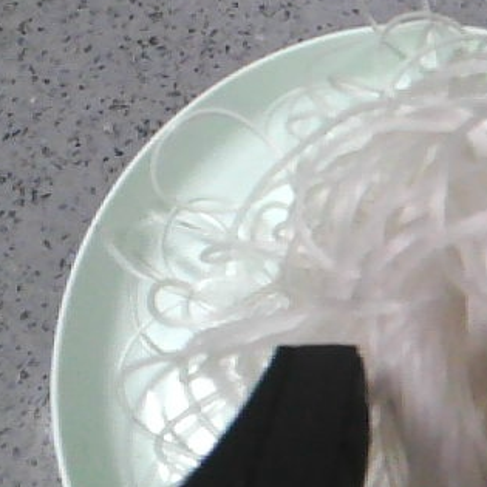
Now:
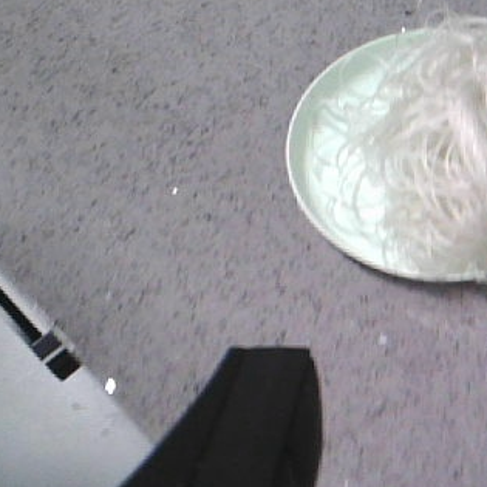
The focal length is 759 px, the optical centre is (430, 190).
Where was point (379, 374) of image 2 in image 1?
out of view
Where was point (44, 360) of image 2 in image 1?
out of view
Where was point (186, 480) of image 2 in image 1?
on the gripper
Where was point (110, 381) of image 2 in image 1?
out of view
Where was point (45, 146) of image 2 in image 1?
out of view
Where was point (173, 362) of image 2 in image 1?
out of view
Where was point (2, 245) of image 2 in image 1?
out of view
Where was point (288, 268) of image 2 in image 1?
out of view
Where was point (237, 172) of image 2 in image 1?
out of view
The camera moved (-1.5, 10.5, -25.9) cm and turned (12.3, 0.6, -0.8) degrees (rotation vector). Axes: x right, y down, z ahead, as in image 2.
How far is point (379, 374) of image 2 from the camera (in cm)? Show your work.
In image 1: out of view, so can't triangulate
Depth ≈ 38.7 cm
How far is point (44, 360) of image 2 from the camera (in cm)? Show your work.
In image 1: out of view, so can't triangulate
Depth ≈ 39.0 cm
